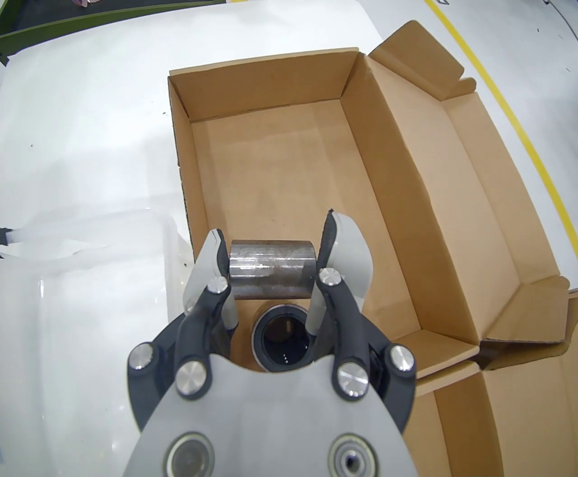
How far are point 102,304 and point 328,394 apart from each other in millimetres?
256

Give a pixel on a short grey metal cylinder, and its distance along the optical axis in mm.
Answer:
[270, 276], 112 mm

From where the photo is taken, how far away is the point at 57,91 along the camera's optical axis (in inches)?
10.76

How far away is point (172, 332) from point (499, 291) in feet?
0.95

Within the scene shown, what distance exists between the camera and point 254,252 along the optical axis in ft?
0.38

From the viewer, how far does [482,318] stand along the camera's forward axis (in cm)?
17.0

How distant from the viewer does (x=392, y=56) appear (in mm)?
238

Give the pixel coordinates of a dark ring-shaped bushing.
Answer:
(281, 332)

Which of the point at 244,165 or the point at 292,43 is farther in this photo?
the point at 292,43

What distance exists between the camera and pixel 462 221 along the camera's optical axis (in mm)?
211

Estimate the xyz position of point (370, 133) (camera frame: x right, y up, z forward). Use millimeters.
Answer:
(104, 109, 243)

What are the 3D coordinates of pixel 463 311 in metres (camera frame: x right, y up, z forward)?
(0.155, -0.070, 0.170)

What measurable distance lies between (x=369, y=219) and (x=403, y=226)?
3.8cm

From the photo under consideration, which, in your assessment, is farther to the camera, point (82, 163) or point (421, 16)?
point (421, 16)

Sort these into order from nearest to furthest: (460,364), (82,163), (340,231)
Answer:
(340,231)
(460,364)
(82,163)

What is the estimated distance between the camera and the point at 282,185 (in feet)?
0.83

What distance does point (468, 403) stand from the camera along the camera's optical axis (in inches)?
6.63

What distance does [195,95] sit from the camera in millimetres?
233

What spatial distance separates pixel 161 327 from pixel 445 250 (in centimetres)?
27.7
